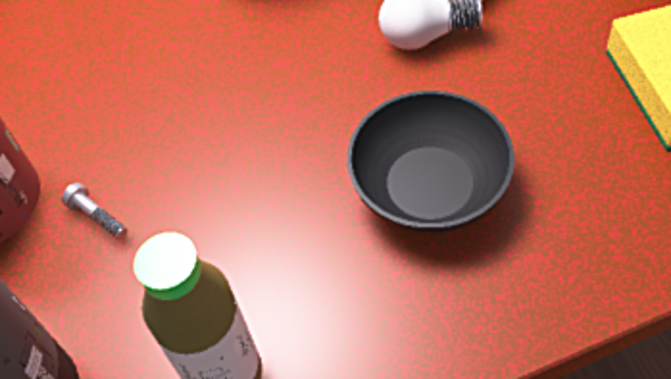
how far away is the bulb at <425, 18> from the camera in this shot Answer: The depth is 0.639 m.
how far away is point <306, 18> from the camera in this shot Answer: The depth is 0.704 m.
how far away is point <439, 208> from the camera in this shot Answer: The depth is 0.588 m.
